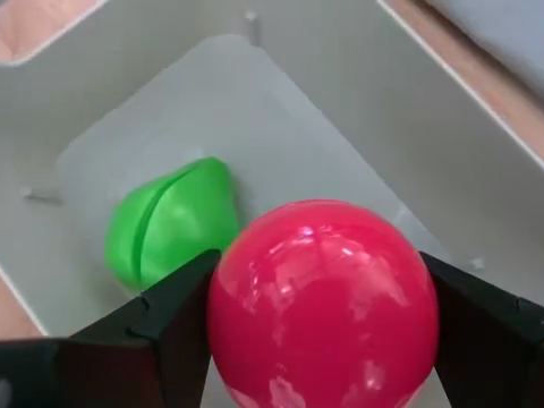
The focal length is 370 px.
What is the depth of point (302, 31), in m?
0.15
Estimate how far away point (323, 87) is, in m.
0.16
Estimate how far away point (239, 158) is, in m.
0.17
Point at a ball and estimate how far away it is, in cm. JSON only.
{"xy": [324, 324], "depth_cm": 6.9}
